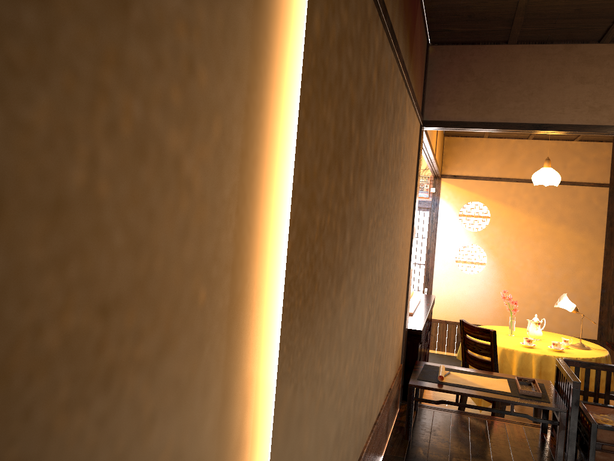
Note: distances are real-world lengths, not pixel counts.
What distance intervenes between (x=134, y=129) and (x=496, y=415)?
4.31m

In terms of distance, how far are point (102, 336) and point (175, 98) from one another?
318 millimetres

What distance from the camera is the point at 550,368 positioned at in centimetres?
466

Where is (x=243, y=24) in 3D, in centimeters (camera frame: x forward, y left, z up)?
(91, 11, 33)

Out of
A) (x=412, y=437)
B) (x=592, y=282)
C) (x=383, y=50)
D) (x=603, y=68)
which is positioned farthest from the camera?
(x=592, y=282)

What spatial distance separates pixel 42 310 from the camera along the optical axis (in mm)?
503

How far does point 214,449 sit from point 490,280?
6.97m

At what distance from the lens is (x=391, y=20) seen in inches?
83.6

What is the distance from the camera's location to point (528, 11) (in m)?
3.15

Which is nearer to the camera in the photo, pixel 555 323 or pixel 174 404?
pixel 174 404

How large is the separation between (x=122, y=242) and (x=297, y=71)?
74 cm

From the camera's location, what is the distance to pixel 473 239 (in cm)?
742

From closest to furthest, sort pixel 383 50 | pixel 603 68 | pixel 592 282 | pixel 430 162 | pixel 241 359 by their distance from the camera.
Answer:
pixel 241 359 → pixel 383 50 → pixel 603 68 → pixel 430 162 → pixel 592 282

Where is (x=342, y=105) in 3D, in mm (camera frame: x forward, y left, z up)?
(1418, -95, 291)

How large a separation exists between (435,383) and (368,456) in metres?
1.01

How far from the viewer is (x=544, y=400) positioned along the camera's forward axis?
3.09 meters

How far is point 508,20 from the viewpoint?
3303mm

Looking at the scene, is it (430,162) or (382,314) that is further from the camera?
(430,162)

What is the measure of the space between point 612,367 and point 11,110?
3.84 meters

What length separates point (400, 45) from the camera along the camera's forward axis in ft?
7.95

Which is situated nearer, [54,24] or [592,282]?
[54,24]

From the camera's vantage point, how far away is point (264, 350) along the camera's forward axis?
117 cm

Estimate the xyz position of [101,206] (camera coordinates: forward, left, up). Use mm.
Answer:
(576, 223, 10)
